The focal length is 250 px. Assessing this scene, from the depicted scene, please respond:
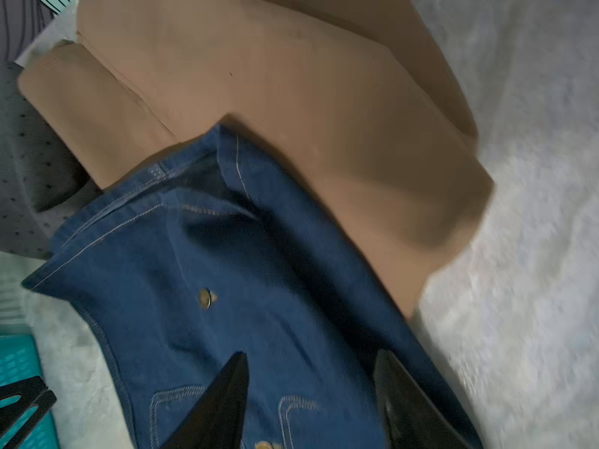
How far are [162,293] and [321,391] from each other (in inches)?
6.58

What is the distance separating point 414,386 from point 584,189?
160 mm

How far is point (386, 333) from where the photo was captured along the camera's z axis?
175 millimetres

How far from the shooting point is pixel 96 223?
23.4 centimetres

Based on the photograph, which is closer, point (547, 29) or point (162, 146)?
point (547, 29)

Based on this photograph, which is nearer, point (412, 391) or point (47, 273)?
point (412, 391)

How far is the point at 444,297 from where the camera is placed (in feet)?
0.571

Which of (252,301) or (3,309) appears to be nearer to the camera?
(252,301)

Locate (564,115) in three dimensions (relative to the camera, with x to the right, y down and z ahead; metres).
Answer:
(0.153, -0.059, 0.143)

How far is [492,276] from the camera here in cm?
16.3

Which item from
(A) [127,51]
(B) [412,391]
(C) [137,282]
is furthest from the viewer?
(C) [137,282]

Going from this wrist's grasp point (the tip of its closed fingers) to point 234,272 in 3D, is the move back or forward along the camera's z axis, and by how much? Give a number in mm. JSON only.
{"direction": "forward", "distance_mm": 77}

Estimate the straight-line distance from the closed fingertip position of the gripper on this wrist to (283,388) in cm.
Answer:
13.7

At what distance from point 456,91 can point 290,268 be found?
15.3 cm

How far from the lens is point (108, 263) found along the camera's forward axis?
0.248 metres

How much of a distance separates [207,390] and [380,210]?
4.96 inches

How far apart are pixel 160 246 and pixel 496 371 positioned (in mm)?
279

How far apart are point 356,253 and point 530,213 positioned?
10.7cm

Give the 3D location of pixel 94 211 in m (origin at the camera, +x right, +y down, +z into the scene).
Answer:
(-0.187, -0.011, 0.232)

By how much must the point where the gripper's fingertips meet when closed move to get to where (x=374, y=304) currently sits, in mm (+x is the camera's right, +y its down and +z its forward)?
(51, 1, 78)

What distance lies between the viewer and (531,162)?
0.150 metres

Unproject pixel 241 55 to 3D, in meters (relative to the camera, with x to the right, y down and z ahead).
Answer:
(-0.038, -0.103, 0.164)

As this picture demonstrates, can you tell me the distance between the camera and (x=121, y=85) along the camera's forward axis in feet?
0.730

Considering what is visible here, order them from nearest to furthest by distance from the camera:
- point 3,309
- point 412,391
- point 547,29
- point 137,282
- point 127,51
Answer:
point 412,391, point 547,29, point 127,51, point 137,282, point 3,309

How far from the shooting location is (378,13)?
0.165 m

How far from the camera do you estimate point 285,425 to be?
8.73 inches

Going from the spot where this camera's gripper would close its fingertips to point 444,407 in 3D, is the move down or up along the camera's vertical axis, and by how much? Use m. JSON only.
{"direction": "down", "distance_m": 0.067}
